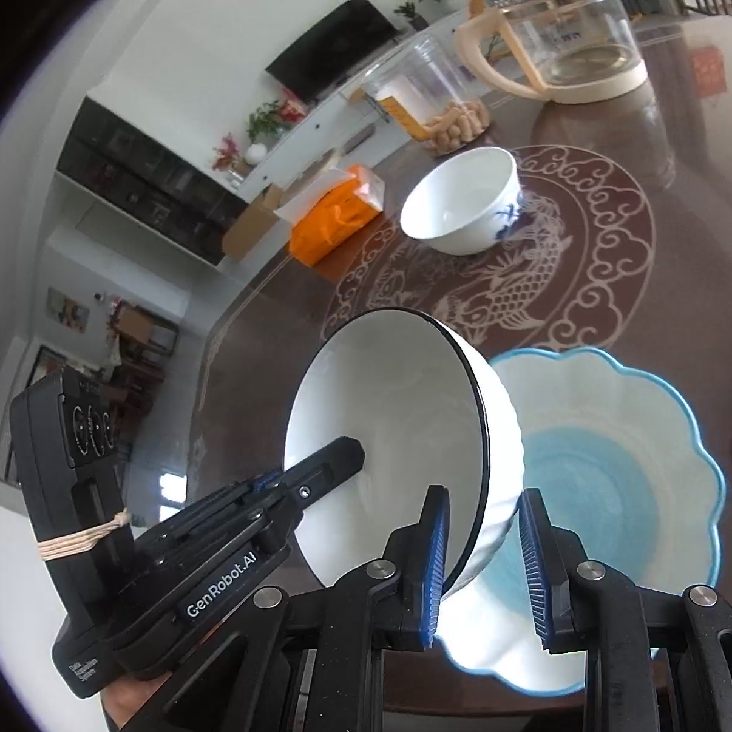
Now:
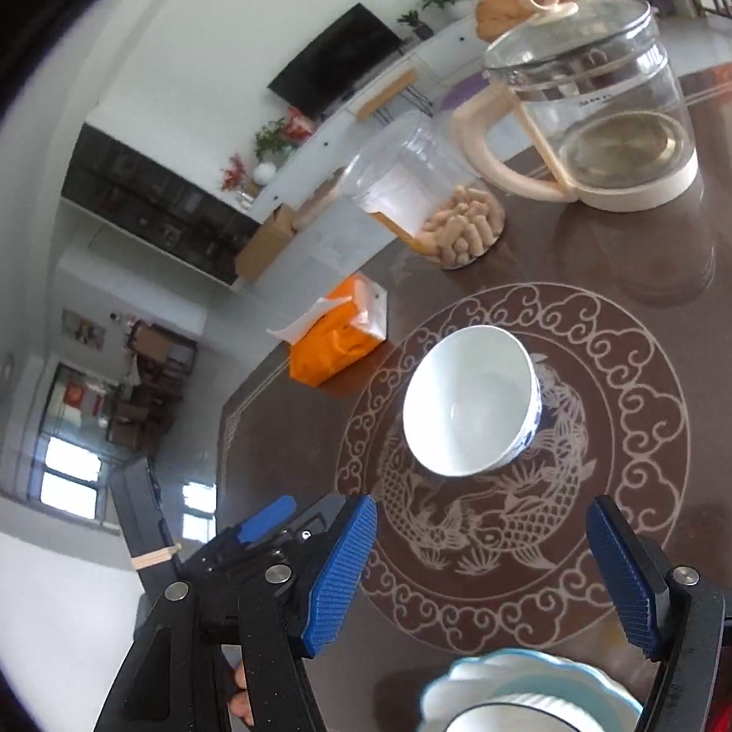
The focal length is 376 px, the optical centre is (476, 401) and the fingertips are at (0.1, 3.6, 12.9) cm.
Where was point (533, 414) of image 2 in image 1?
[515, 187]
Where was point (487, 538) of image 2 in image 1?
[474, 317]
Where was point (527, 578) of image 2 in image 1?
[515, 341]
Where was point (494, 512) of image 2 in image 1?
[481, 294]
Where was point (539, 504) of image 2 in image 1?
[523, 277]
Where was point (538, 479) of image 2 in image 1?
[521, 259]
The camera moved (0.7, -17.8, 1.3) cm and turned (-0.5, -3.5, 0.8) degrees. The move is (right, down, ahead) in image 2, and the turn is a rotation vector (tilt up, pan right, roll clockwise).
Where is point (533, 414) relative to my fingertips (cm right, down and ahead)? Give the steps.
In image 1: (515, 187)
Lens distortion: too large to triangulate
Estimated depth ≈ 24.2 cm
Right of the camera = (x − centre x) × depth ÷ focal length = (533 − 476) × 24.2 ÷ 376 = 3.7 cm
Down from the camera = (y − centre y) × depth ÷ focal length = (414 − 401) × 24.2 ÷ 376 = 0.8 cm
From the fingertips = (right, down, depth) − fingertips = (3.7, 0.8, 24.2) − (0.1, 3.6, 12.9) = (3.6, -2.8, 11.3) cm
Is that point where the fingertips would close? no
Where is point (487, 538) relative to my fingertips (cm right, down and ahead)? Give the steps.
In image 1: (474, 317)
Lens distortion: small
Corrected for the turn = (474, 317) rotated by (0.5, 3.5, -0.8) degrees = (496, 313)
Disparity in y = 313 − 538 = -225 px
Pixels from centre = 313 − 401 = -88 px
Depth = (focal length × move down − pixels from centre × move ahead) ÷ disparity = (376 × (-17.8) − (-88) × 1.3) ÷ (-225) = (-6692.8 − (-114.4)) ÷ (-225) = -6578.4 ÷ (-225) = 29.2 cm
Right of the camera ≈ 0.9 cm
Down from the camera ≈ 11.2 cm
From the fingertips = (right, down, depth) − fingertips = (0.9, 11.2, 29.2) − (0.1, 3.6, 12.9) = (0.8, 7.6, 16.3) cm
Is that point where the fingertips would close? no
